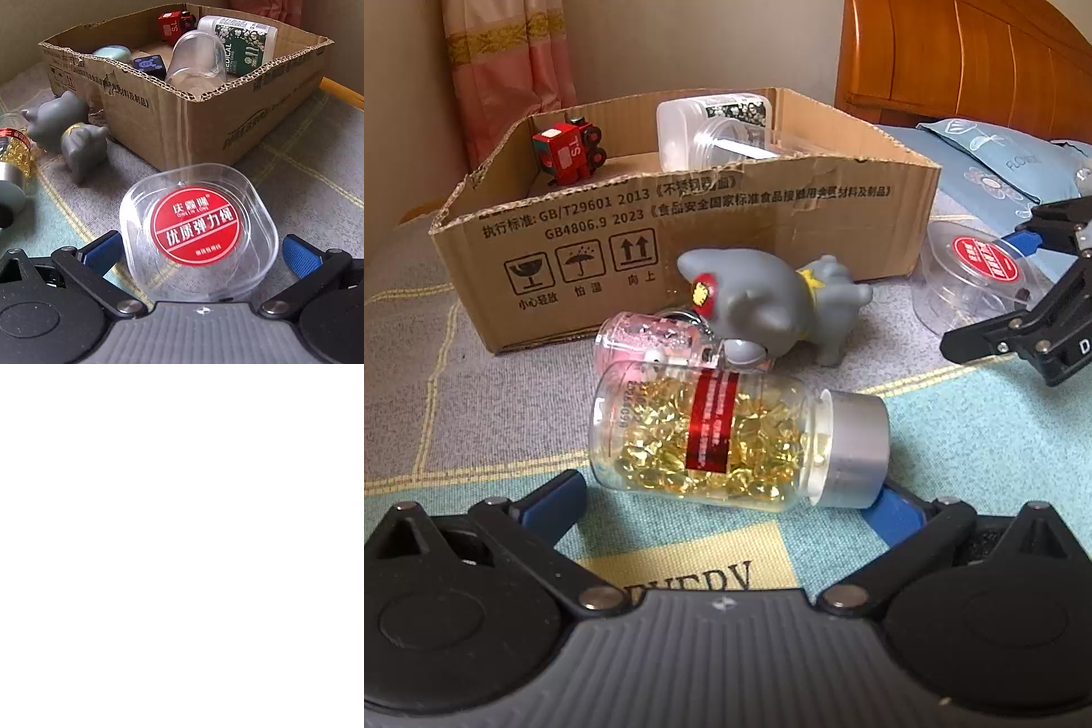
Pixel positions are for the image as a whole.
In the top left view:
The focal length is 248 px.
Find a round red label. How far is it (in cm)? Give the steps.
Location: (197, 232)
Edge pixels: (151, 217), (240, 234)
Apparent size = √((240 − 151)² + (234 − 217)²) = 91 px
True size ≈ 4.4 cm
Depth = focal length × true size ÷ apparent size = 248 × 4.4 ÷ 91 = 12.0 cm
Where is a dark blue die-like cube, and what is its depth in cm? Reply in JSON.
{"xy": [149, 65], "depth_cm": 21.5}
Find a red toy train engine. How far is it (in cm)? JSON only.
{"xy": [175, 24], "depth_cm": 29.8}
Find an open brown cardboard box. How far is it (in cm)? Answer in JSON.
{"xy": [211, 123], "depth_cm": 12.9}
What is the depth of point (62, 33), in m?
0.23
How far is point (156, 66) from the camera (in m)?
0.21
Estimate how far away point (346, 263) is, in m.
0.08
